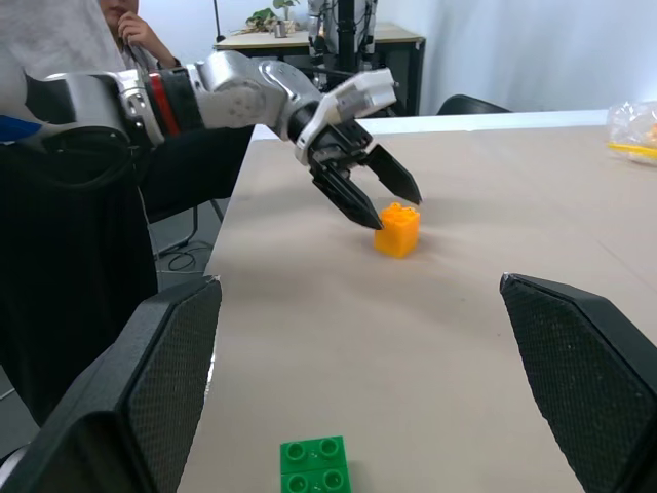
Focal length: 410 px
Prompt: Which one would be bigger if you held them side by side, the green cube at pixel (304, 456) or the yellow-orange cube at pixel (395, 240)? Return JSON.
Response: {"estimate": "yellow-orange cube"}

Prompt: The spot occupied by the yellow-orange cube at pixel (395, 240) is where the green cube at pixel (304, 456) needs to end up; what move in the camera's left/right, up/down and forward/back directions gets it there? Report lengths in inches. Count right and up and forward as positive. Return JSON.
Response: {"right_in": 2.9, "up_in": 3.9, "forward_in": 7.4}

